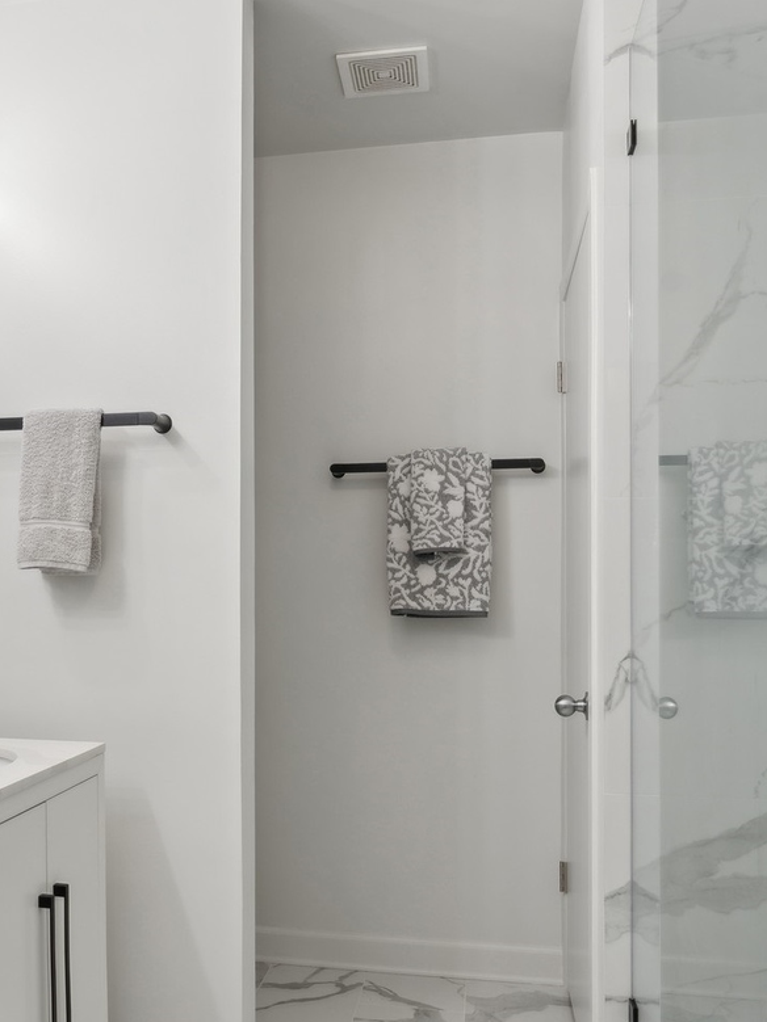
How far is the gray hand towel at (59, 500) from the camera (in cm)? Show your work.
Opposite edges: (62, 409), (55, 570)
Real size: about 37.1 cm
Size in pixels = sqrt((62 - 55)^2 + (570 - 409)^2) = 161 px
Focal length: about 950 px
Depth = focal length * real size / size in pixels = 950 * 37.1 / 161 = 218.9 cm
